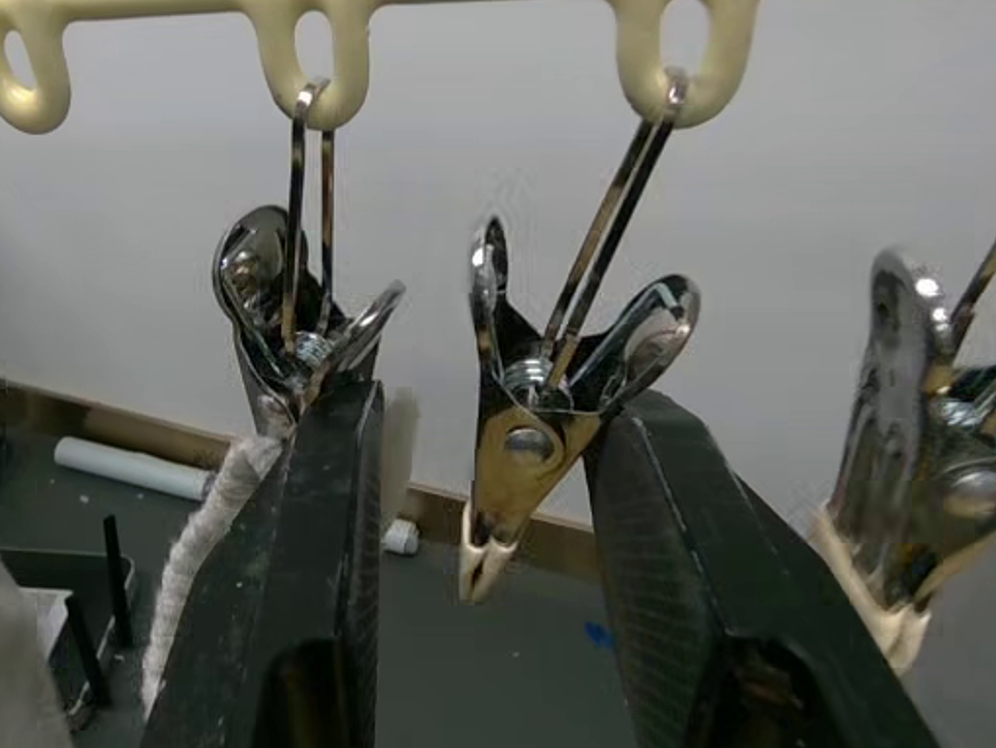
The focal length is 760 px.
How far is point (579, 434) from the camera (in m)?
0.088
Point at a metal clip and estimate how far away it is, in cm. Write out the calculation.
Position in the image: (543, 407)
Endpoints: (476, 332), (686, 340)
Span in the image = √((686 − 476)² + (340 − 332)²) = 210 px
Physical span ≈ 2.5 cm
Distance = focal length × physical span ÷ span in the image = 760 × 2.5 ÷ 210 = 9.0 cm
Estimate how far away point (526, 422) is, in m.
0.090
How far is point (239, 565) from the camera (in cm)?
6.7
